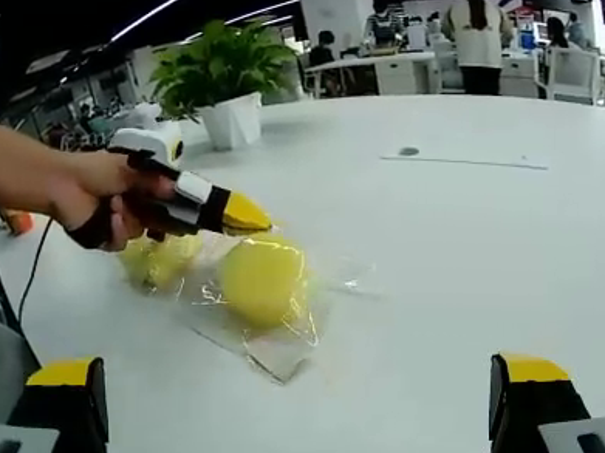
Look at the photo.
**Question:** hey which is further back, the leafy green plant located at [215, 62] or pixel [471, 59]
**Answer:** Pixel [471, 59]

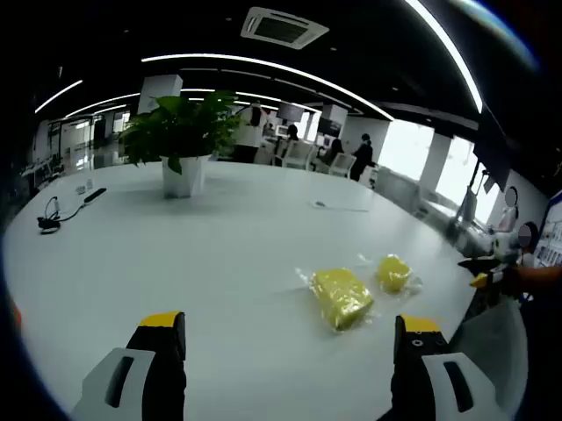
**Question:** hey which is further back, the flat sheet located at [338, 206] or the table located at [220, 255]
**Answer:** The flat sheet

